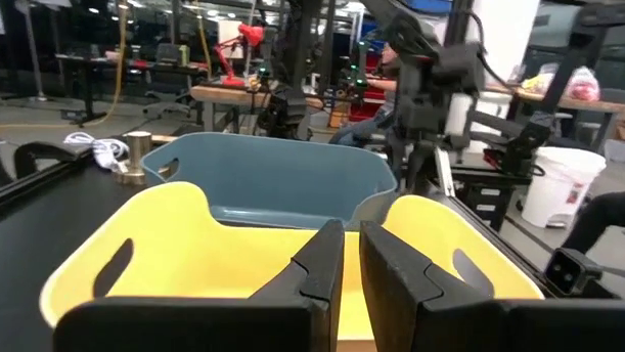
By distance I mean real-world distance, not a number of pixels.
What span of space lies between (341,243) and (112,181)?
2.416 feet

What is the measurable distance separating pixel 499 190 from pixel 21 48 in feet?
15.41

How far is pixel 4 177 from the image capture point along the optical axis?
2.36 meters

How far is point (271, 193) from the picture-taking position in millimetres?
600

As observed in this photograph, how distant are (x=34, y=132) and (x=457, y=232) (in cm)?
398.0

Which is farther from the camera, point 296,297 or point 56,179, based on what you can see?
point 56,179

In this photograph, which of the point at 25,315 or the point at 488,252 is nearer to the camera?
the point at 488,252

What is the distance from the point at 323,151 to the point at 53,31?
4376mm

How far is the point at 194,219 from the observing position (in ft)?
1.08

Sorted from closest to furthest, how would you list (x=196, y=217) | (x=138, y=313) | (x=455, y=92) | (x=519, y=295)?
(x=138, y=313) < (x=519, y=295) < (x=196, y=217) < (x=455, y=92)

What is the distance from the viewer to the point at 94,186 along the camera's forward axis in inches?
26.02

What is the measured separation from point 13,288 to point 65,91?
435.1 cm

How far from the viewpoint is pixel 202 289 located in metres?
0.34

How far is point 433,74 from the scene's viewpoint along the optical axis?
1.644 ft

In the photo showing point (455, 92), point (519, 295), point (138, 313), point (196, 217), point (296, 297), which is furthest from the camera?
point (455, 92)

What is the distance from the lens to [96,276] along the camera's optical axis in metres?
0.24

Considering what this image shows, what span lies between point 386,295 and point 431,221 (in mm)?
262

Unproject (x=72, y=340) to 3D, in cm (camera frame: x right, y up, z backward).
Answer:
(-2.7, -1.8, -3.7)

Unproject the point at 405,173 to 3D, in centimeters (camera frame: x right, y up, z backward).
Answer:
(15.2, 0.4, -53.7)

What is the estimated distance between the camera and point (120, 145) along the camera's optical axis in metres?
0.79

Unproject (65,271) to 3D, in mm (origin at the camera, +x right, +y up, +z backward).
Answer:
(-158, -61, -214)

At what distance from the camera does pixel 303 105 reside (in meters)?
0.73

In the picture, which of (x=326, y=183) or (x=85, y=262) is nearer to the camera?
(x=85, y=262)
